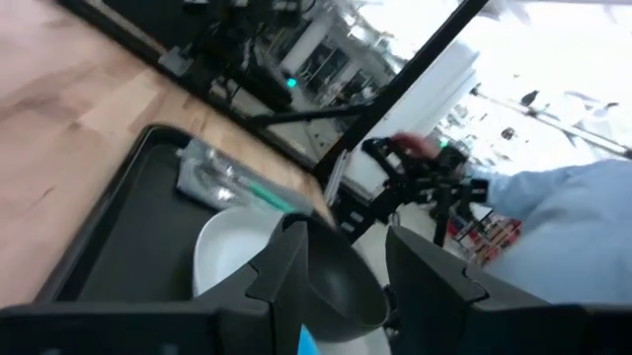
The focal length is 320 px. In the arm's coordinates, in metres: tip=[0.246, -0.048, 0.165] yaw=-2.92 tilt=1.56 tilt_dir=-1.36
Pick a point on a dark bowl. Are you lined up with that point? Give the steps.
Dark bowl: pixel (350, 304)
Going straight down, the gripper lands: below the image
Offset right in the image ~ 0.163 m
Offset up in the image ~ 0.213 m
Image right, in the arm's axes = (cos(yaw), sin(yaw)) = (cos(-2.92), sin(-2.92)) = (-0.976, -0.220)
Image up, in the arm's axes = (-sin(yaw), cos(yaw)) = (0.220, -0.976)
Move = offset right * image right + offset up * image up = 0.163 * (-0.976, -0.220) + 0.213 * (0.220, -0.976) = (-0.112, -0.244) m
Goal = tip + move = (0.246, -0.048) + (-0.112, -0.244) = (0.134, -0.292) m
Distance to move = sqrt((-0.112)**2 + (-0.244)**2) = 0.268 m
Lined up (within 0.02 m)? 0.268 >= 0.02, so no
